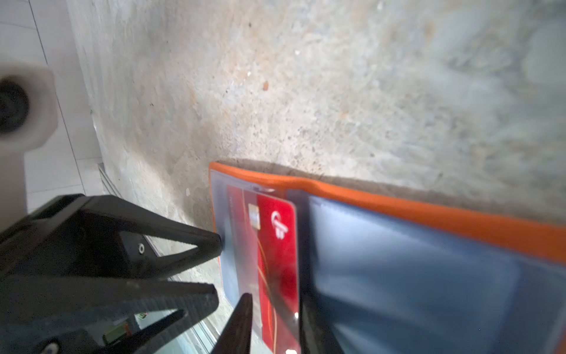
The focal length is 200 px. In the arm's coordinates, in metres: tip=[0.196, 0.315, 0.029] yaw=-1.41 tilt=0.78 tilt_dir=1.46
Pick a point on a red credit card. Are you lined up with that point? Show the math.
Red credit card: pixel (262, 215)
Going straight down, the gripper lands at: (277, 299)
Gap right in the picture ≈ -0.010 m
Gap up in the picture ≈ 0.038 m
Picture right, in the arm's axes = (cos(yaw), sin(yaw)) = (cos(-1.41), sin(-1.41)) = (0.160, -0.987)
Picture up, in the arm's axes = (-sin(yaw), cos(yaw)) = (0.987, 0.160)
Move = gap right × picture right + gap up × picture up = -0.010 × (0.160, -0.987) + 0.038 × (0.987, 0.160) = (0.036, 0.016) m
Goal = tip + move = (0.196, 0.315) + (0.036, 0.016) = (0.232, 0.331) m
Length of the move = √(0.036² + 0.016²) = 0.039 m
Lined up (within 0.02 m)? 0.039 ≥ 0.02, so no
